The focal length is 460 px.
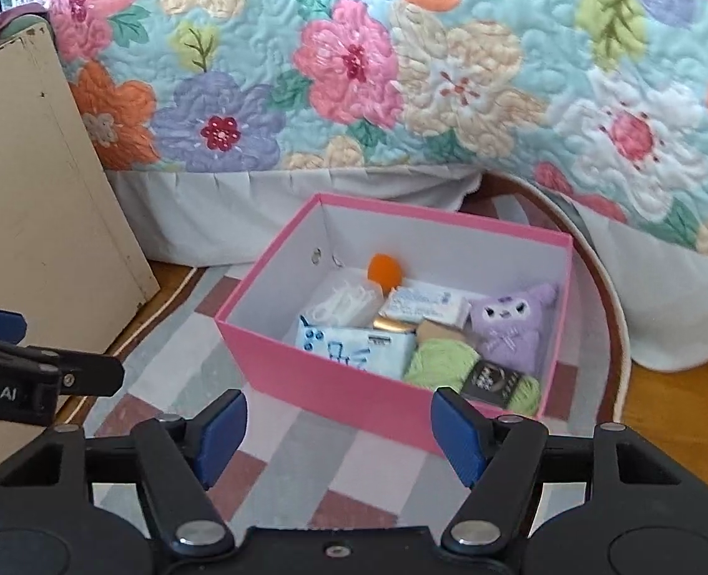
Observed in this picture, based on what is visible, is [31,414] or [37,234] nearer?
[31,414]

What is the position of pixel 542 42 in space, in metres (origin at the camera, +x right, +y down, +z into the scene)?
(0.147, -0.189, 0.303)

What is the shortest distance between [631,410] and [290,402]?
34.5cm

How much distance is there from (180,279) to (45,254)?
21.3cm

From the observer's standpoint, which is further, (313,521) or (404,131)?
(404,131)

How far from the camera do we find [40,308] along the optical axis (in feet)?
1.397

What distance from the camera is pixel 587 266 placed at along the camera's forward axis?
419mm

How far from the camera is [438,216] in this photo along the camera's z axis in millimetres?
464

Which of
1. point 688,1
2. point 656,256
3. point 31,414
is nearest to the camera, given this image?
point 31,414

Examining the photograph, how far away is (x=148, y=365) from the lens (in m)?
0.505

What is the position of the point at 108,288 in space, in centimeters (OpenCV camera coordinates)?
(-30.1, 0.0, 51.7)

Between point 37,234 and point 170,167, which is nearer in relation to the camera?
point 37,234

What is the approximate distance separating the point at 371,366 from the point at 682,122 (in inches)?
13.39

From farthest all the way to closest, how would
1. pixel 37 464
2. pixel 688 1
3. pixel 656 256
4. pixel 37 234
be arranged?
pixel 37 234
pixel 656 256
pixel 688 1
pixel 37 464

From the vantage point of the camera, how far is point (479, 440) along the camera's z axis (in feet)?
0.310

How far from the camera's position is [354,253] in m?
0.555

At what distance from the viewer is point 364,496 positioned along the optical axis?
37.3cm

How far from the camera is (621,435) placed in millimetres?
81

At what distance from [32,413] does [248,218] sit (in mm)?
480

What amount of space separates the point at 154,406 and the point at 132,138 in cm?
32.6

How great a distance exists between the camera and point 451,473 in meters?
0.378

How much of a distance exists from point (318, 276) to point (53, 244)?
0.313 metres

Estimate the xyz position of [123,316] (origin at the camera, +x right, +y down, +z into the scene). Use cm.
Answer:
(-29.7, 3.7, 54.9)
